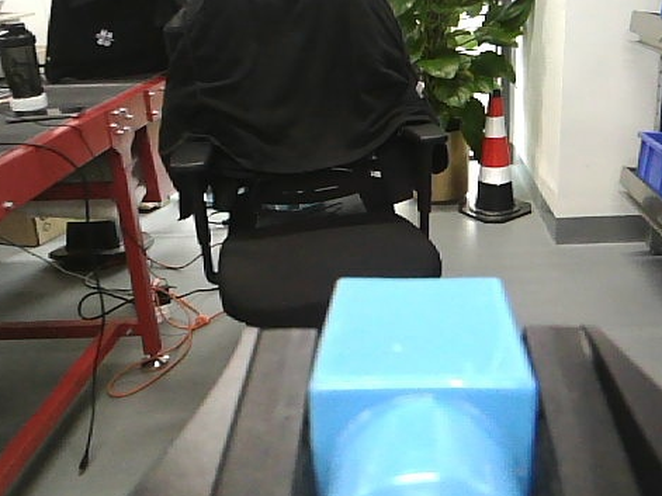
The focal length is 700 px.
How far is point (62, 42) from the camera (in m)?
2.021
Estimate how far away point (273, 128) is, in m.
1.765
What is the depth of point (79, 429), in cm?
170.2
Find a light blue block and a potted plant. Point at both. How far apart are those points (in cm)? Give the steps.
Light blue block: at (425, 395), depth ≈ 8.5 cm
Potted plant: at (446, 2), depth ≈ 264.0 cm
Offset in the image plane ≈ 74.7 cm
Depth offset = 264.0 - 8.5 = 255.5 cm
Distance = √(offset in the image plane² + depth offset²) = √(74.7² + 255.5²) = 266.2 cm
